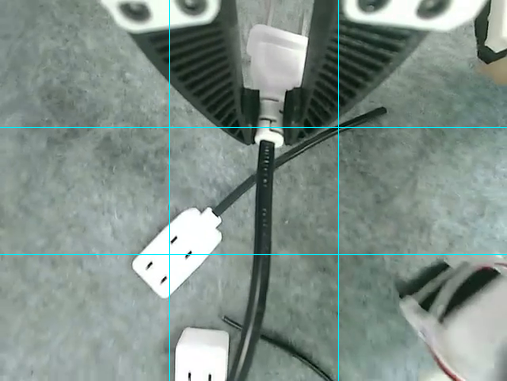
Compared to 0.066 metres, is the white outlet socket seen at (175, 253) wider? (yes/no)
no
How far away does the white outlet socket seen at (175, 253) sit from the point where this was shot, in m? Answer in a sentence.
Along the camera's viewing axis, the white outlet socket seen at (175, 253) is 0.226 metres out.
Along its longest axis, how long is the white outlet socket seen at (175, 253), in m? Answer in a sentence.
Measured end to end, the white outlet socket seen at (175, 253) is approximately 0.059 metres.
